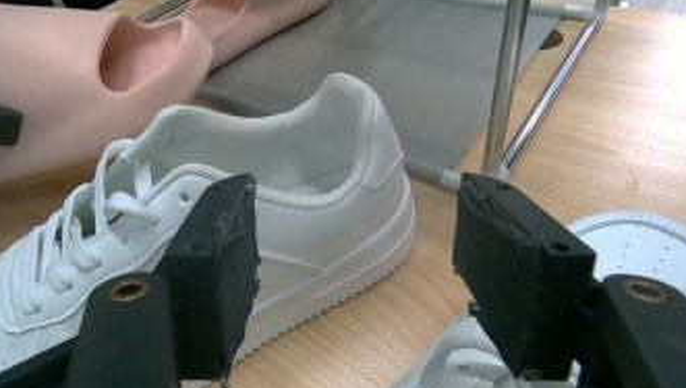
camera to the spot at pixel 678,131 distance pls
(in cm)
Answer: Close to 31.3 centimetres.
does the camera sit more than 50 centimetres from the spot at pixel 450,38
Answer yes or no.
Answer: No
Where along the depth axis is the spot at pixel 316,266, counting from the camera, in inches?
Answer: Looks like 8.4 inches.
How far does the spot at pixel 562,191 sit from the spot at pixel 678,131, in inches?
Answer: My estimate is 4.0 inches.
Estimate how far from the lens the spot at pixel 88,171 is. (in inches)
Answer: About 13.9 inches.
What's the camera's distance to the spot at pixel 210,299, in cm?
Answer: Roughly 7.3 centimetres.
